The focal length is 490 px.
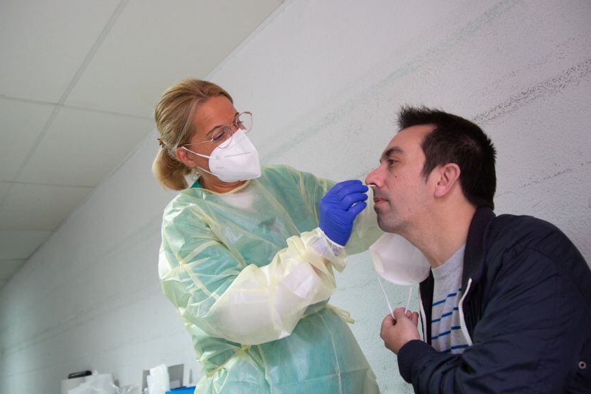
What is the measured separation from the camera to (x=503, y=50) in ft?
4.42

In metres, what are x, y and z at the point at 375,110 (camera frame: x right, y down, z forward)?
(0.29, -0.31, 1.75)

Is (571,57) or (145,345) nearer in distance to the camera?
(571,57)

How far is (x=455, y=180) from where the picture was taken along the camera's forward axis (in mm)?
1126

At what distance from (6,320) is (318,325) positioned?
710 cm

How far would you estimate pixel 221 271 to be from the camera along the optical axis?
118cm

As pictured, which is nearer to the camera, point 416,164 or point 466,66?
point 416,164

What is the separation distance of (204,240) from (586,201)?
36.9 inches

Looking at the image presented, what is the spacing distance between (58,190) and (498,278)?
12.8 ft

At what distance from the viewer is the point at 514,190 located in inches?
52.7

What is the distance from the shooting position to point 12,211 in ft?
14.2

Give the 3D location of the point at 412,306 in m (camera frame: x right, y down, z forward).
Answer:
(0.38, 0.35, 1.59)

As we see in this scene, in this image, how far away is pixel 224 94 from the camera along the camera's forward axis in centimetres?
146

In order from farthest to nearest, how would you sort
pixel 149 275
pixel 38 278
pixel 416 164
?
pixel 38 278 > pixel 149 275 > pixel 416 164

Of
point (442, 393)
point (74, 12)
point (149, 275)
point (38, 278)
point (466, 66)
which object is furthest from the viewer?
point (38, 278)

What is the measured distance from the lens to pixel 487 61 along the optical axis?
54.7 inches

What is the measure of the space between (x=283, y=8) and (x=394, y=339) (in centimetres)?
171

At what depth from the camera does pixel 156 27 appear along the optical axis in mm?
2248

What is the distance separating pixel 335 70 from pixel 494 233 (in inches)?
43.9

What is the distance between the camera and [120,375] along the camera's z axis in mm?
3686

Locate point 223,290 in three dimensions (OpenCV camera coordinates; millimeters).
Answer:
(-165, 214, 1134)

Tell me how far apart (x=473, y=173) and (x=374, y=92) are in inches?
27.9
